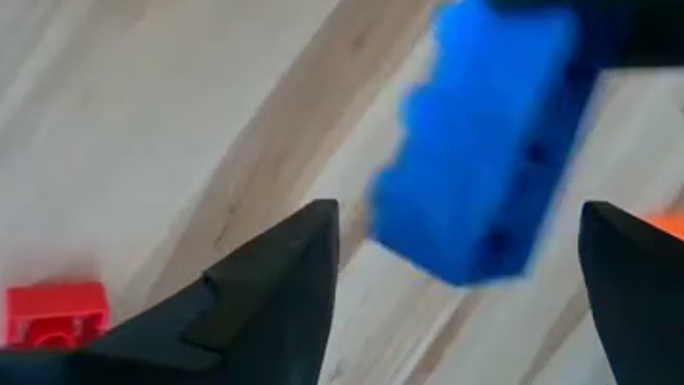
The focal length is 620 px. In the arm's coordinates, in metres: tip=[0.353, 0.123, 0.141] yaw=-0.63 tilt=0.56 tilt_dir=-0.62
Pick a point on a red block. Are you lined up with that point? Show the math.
Red block: pixel (59, 315)
Where the gripper would land: (222, 57)
Gap right in the image ≈ -0.071 m
Gap up in the image ≈ -0.080 m
Image right, in the arm's axes = (cos(yaw), sin(yaw)) = (cos(-0.63), sin(-0.63)) = (0.808, -0.589)
Image up, in the arm's axes = (-sin(yaw), cos(yaw)) = (0.589, 0.808)
Move = gap right × image right + gap up × image up = -0.071 × (0.808, -0.589) + (-0.080) × (0.589, 0.808) = (-0.104, -0.023) m
Goal = tip + move = (0.353, 0.123) + (-0.104, -0.023) = (0.249, 0.100) m
Length of the move = √((-0.104)² + (-0.023)²) = 0.107 m
Lined up (within 0.02 m)? 0.107 ≥ 0.02, so no
